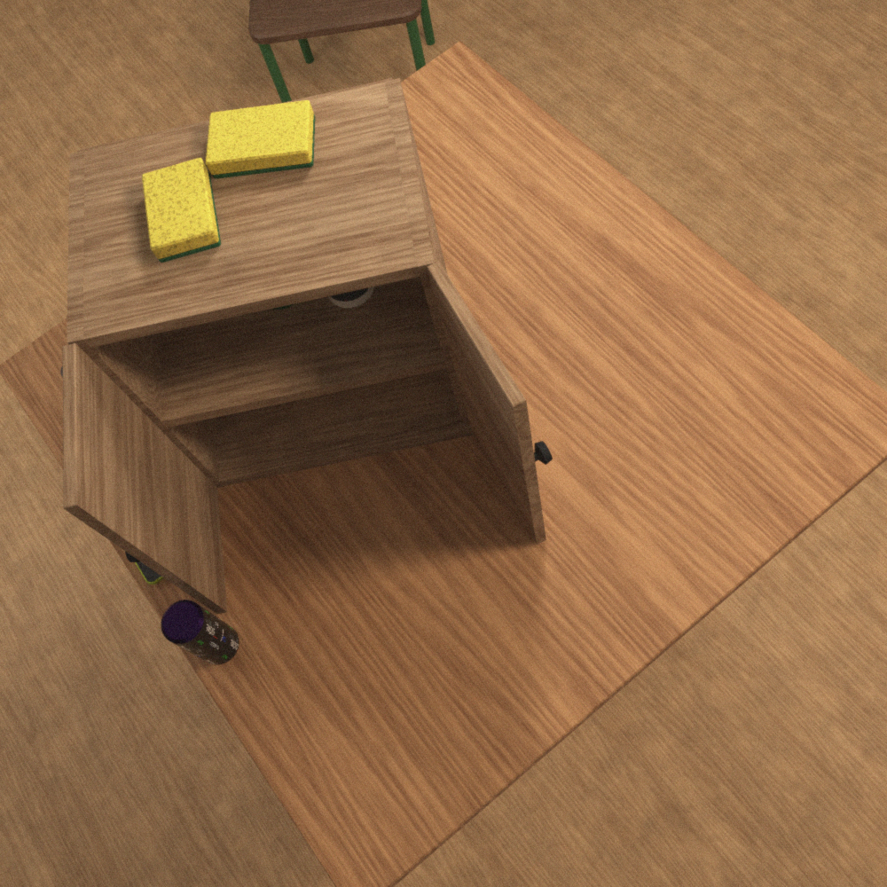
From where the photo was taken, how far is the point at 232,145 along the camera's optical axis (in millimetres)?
1021

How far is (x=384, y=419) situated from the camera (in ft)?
4.379

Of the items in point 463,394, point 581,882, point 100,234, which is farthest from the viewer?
point 581,882

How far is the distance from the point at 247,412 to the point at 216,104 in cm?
191.0

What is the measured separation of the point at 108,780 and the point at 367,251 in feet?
5.415

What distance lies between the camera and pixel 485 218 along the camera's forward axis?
57.93 inches

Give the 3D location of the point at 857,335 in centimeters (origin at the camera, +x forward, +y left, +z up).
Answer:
(232.0, -100.6, 26.2)

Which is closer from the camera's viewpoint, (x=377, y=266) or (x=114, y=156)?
(x=377, y=266)

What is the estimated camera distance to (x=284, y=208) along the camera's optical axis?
3.309ft

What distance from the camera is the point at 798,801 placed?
192.3 centimetres

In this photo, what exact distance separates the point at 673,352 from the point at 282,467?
0.568 metres

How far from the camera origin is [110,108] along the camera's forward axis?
3.000m

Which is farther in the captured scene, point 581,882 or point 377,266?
point 581,882

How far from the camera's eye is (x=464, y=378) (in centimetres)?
110.3

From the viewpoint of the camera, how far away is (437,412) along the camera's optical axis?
1.327 meters

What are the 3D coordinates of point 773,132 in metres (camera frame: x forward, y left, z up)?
(2.601, -0.901, 0.847)

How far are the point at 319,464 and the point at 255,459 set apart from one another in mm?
92
